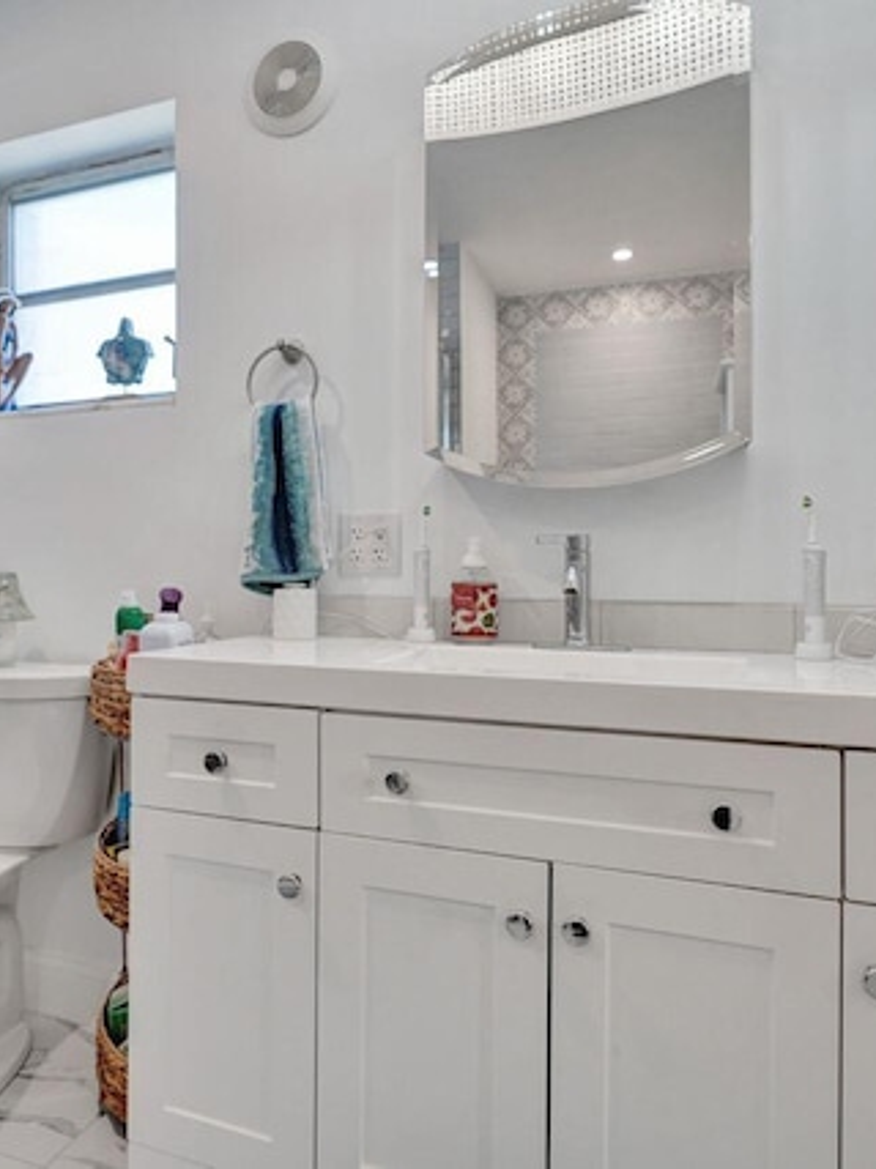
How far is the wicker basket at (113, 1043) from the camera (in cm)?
151.7
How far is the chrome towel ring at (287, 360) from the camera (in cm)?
170.3
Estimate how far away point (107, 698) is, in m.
1.615
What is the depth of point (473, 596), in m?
1.523
